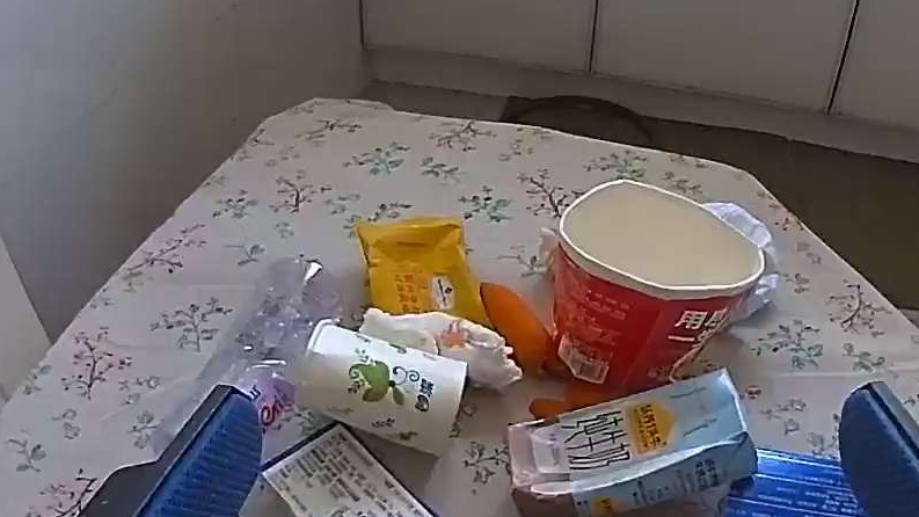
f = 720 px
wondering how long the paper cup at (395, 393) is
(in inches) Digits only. 3.2
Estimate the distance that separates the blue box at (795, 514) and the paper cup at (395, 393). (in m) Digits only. 0.208
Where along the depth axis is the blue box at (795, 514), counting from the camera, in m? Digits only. 0.314
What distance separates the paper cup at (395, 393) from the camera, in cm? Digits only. 34.4
